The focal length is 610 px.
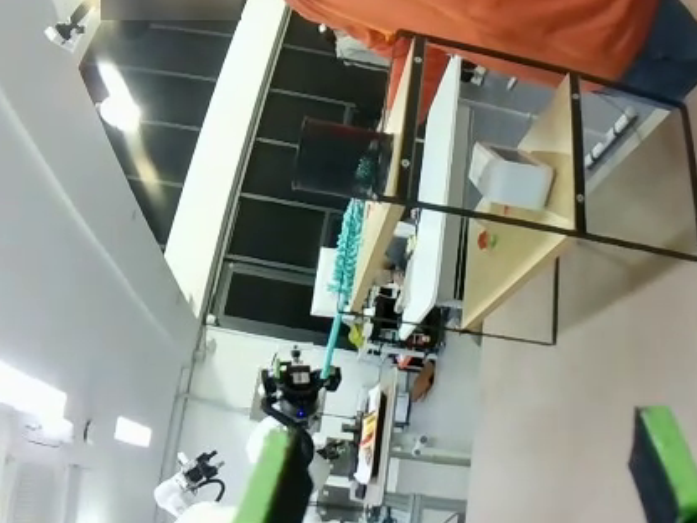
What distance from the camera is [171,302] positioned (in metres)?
4.699

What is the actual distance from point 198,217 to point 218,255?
0.352 meters

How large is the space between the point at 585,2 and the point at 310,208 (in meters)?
4.277

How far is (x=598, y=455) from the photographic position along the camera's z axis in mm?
740

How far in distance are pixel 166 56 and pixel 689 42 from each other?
4743 millimetres

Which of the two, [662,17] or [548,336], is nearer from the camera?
[662,17]

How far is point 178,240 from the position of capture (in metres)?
4.678

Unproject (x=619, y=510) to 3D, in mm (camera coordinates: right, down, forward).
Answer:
(321, 299, 641)

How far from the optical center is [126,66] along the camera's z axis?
15.627 feet

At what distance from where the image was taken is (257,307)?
4.840 meters

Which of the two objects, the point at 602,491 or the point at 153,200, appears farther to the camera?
the point at 153,200

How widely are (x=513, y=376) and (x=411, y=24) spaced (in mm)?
751

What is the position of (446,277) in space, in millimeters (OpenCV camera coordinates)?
(340, 55, 2105)

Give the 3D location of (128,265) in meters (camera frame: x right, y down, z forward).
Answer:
(-1.414, 0.026, 3.751)

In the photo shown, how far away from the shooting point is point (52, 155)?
103.77 inches

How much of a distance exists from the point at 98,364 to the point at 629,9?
3.504 m

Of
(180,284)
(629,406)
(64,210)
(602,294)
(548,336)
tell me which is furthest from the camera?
(180,284)

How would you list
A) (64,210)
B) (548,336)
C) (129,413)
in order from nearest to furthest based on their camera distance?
1. (548,336)
2. (64,210)
3. (129,413)

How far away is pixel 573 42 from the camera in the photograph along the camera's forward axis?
709 millimetres

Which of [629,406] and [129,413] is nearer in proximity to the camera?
[629,406]

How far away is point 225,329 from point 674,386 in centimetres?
449.9

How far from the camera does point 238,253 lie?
486.2 centimetres

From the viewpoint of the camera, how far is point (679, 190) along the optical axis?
65.1cm
